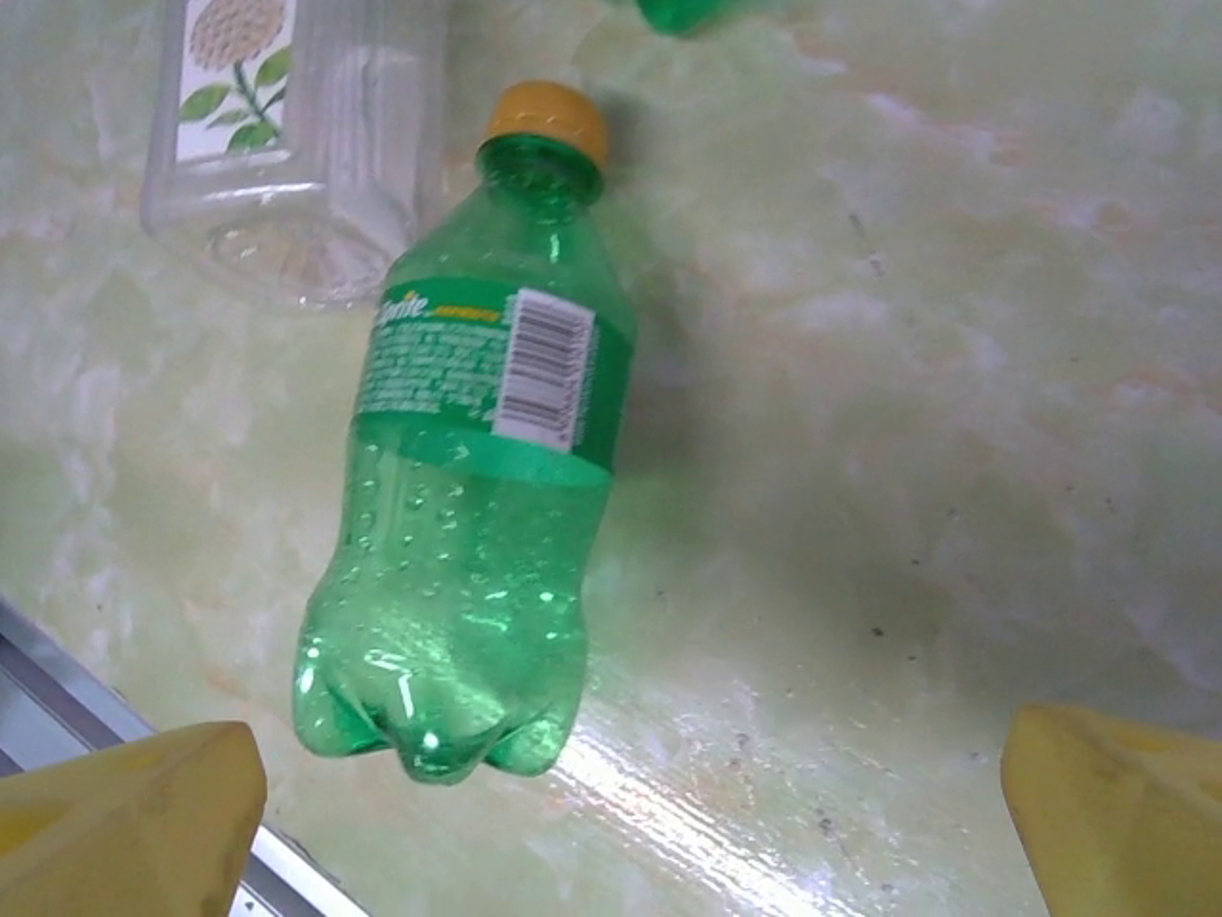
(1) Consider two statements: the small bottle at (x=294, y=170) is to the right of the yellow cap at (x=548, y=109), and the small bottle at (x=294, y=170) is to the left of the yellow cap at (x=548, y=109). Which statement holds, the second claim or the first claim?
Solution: the second claim
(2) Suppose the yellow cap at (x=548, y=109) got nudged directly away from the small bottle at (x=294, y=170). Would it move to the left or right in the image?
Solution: right
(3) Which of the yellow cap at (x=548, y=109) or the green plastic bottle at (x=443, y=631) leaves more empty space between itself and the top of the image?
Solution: the green plastic bottle
